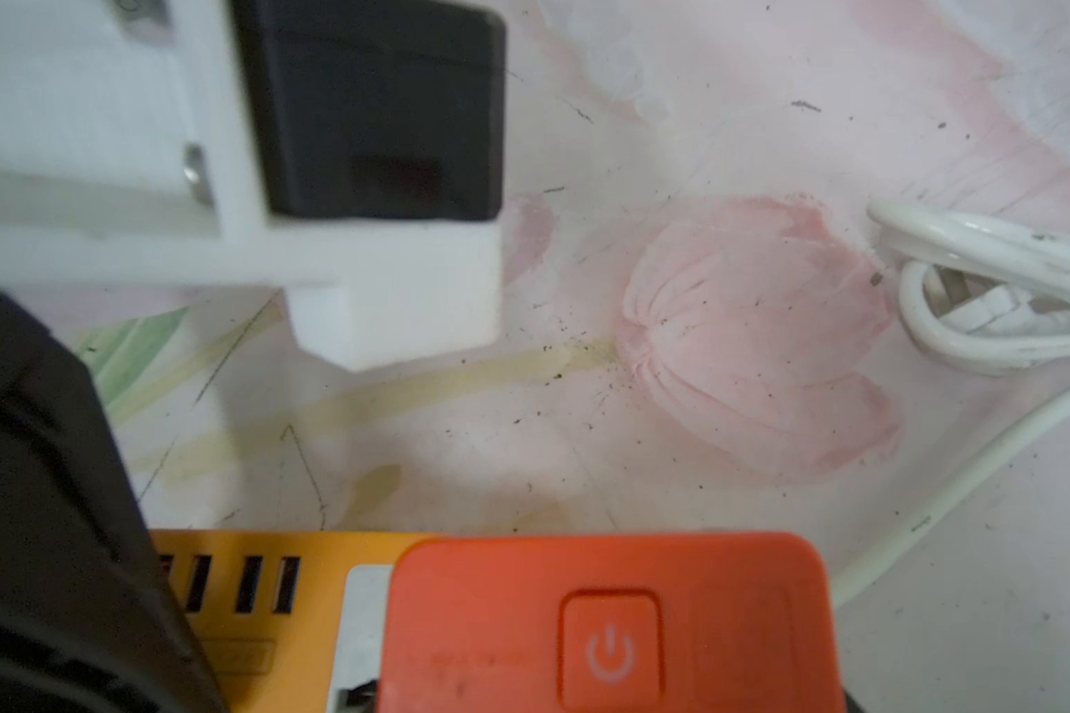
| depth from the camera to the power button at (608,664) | 5.7 cm |
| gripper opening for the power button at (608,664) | 1.2 cm |
